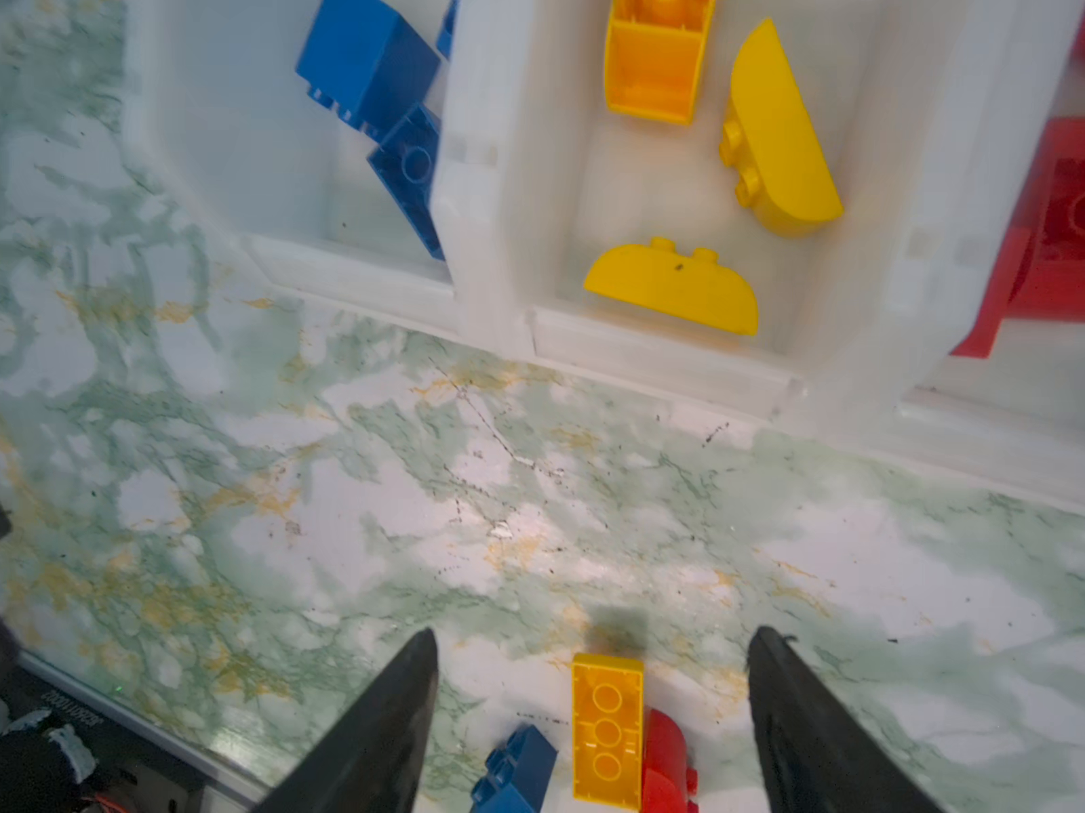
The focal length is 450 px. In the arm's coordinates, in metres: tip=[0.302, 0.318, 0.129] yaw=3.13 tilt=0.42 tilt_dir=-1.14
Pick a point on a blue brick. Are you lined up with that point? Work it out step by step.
Blue brick: at (367, 63)
Spot straight below the gripper: (633, 489)
Gap right in the picture ≈ -0.099 m
Gap up in the picture ≈ 0.163 m
Picture right, in the arm's axes = (cos(yaw), sin(yaw)) = (cos(3.13), sin(3.13)) = (-1.000, 0.012)
Picture up, in the arm's axes = (-sin(yaw), cos(yaw)) = (-0.012, -1.000)
Move = gap right · picture right + gap up · picture up = -0.099 · (-1.000, 0.012) + 0.163 · (-0.012, -1.000) = (0.097, -0.164) m
Goal = tip + move = (0.302, 0.318) + (0.097, -0.164) = (0.399, 0.154) m
Length of the move = √(0.097² + (-0.164)²) = 0.191 m
Lined up (within 0.02 m)? 0.191 ≥ 0.02, so no
